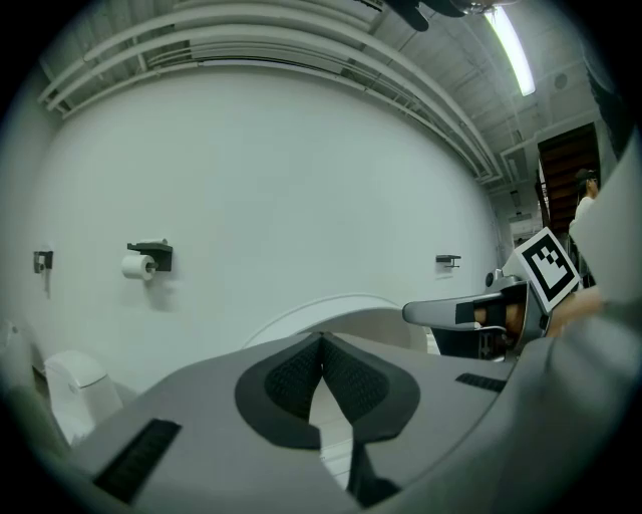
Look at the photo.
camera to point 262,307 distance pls 56.6 centimeters
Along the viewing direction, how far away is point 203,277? 50.1 centimeters
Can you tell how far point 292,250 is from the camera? 62.7 centimeters
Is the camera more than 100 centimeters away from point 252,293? Nope
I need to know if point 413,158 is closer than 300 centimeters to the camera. Yep
